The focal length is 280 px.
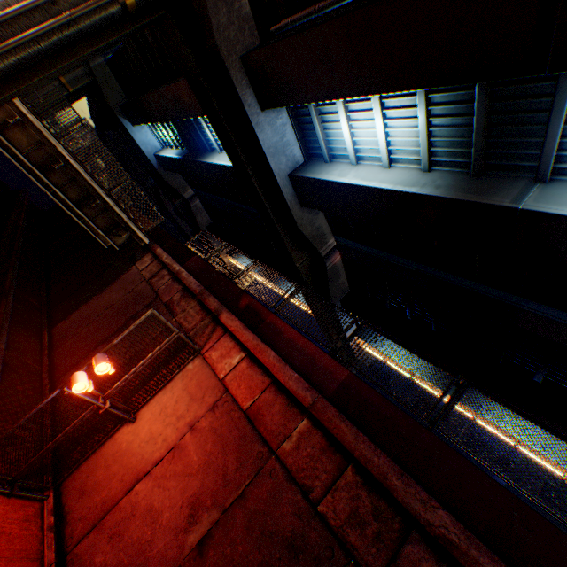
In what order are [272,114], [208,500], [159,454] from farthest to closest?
[272,114] → [159,454] → [208,500]

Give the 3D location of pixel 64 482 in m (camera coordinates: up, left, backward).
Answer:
(-5.08, 5.60, -7.23)

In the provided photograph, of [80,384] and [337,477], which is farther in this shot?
[80,384]

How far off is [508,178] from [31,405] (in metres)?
16.6

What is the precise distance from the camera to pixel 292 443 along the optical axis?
5684 millimetres

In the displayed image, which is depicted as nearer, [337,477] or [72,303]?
[337,477]

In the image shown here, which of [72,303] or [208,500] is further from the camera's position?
[72,303]

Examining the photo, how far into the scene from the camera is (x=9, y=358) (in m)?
9.72

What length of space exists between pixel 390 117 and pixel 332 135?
331 cm

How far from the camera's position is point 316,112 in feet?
42.5

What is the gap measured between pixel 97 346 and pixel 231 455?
303 inches

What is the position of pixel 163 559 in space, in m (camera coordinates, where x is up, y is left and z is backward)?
(-5.11, 2.22, -5.25)

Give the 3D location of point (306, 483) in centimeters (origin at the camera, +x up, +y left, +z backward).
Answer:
(-362, -43, -514)

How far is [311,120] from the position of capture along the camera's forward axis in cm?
1377

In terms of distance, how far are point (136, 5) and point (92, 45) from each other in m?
2.09

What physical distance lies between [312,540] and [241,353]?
420 cm

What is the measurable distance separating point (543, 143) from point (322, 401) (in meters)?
8.93

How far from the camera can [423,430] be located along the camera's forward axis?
16.9 feet

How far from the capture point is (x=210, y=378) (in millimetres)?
7625

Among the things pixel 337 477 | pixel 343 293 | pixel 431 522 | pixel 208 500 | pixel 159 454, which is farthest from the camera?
pixel 343 293

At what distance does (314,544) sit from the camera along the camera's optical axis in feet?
15.0

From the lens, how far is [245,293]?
9.66m

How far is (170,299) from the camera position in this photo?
35.8 ft
